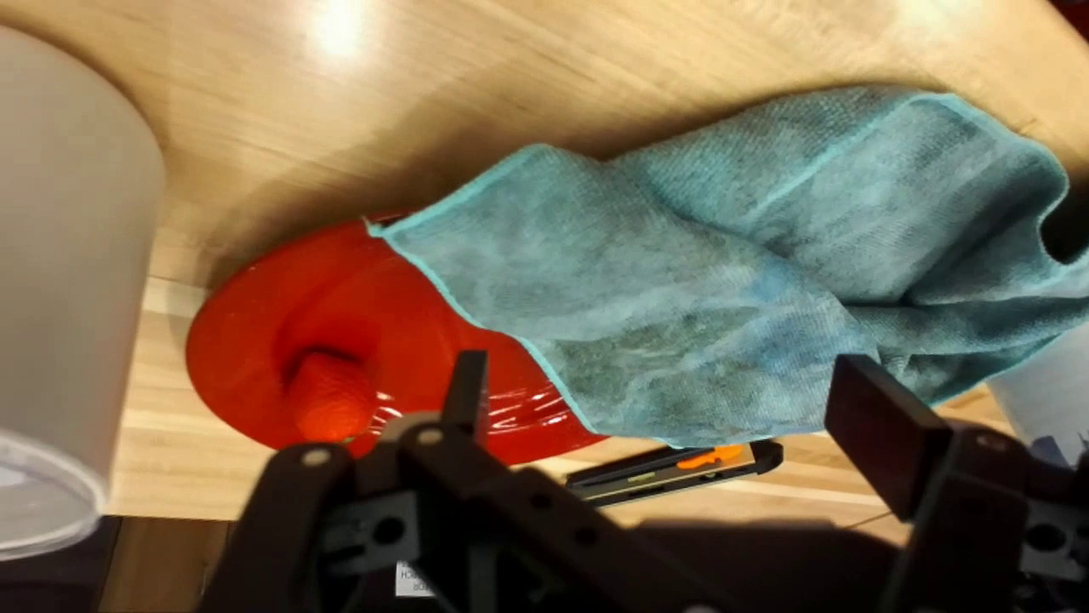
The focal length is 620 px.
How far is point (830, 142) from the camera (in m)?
0.223
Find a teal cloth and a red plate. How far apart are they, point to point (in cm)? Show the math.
Teal cloth: pixel (814, 232), depth ≈ 28.8 cm
Red plate: pixel (330, 299), depth ≈ 27.9 cm
Gap across the image ≈ 22.2 cm
Depth gap = 28.8 − 27.9 = 0.9 cm
Straight-line distance = √(gap across the image² + depth gap²) = √(22.2² + 0.9²) = 22.2 cm
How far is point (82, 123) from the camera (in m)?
0.167
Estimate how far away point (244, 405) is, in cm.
31.6
